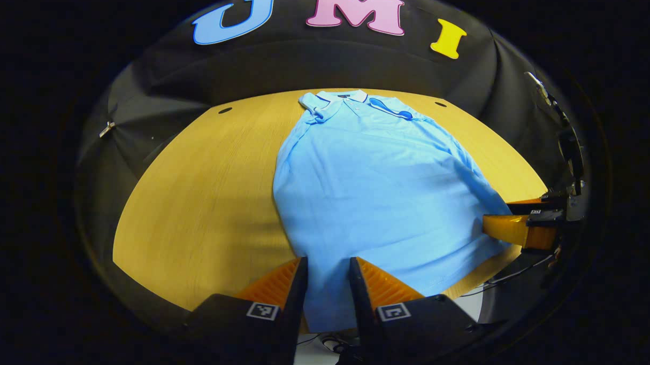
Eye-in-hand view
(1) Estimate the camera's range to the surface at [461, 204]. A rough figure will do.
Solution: 18 cm.
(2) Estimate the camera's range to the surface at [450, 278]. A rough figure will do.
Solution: 12 cm.
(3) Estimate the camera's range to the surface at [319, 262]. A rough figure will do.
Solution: 14 cm.
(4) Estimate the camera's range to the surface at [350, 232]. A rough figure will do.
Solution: 16 cm.
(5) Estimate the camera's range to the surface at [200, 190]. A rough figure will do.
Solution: 21 cm.
